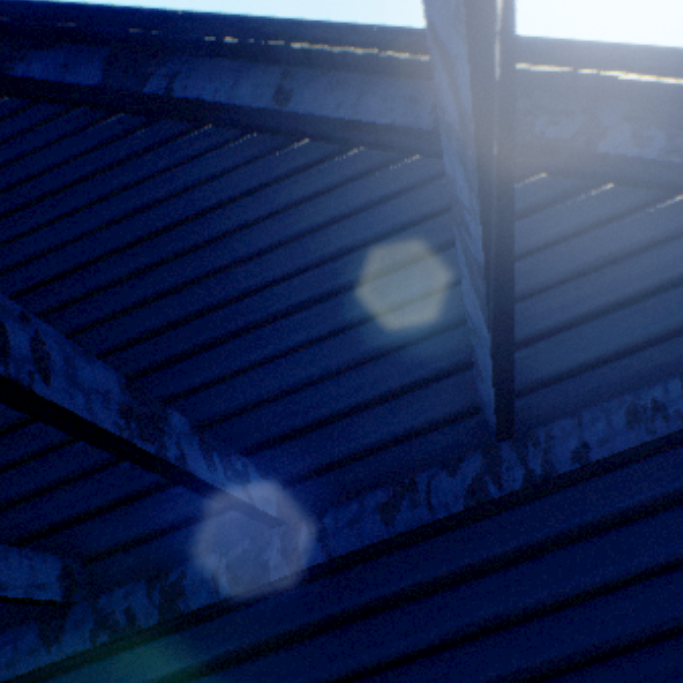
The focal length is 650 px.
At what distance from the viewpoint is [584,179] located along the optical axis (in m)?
2.48

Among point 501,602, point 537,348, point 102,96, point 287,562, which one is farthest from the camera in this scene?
point 102,96

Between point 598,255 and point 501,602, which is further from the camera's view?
point 598,255

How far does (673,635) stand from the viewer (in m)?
1.80

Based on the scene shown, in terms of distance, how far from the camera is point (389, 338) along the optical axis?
94.9 inches

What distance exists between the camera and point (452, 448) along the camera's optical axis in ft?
7.16

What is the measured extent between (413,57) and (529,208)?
0.69m

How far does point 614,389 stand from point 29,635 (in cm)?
218

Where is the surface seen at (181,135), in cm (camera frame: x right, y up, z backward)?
(-74, 94, -311)

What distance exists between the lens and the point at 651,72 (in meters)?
2.02

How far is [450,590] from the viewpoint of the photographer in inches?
78.4

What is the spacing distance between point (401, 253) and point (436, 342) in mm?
408

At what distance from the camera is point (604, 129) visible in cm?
208

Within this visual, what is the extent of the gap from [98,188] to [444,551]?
7.45ft

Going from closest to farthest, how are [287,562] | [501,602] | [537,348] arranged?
[501,602] < [287,562] < [537,348]

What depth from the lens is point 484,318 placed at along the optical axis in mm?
1336

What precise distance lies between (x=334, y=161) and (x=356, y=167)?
110mm

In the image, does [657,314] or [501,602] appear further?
[657,314]

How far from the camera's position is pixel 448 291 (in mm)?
2433

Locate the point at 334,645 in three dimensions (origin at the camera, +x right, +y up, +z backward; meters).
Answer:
(-0.02, -0.97, -2.00)

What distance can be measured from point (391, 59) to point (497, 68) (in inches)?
65.8

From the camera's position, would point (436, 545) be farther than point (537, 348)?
No

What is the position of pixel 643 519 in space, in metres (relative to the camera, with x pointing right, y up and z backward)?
(0.92, -0.55, -1.95)
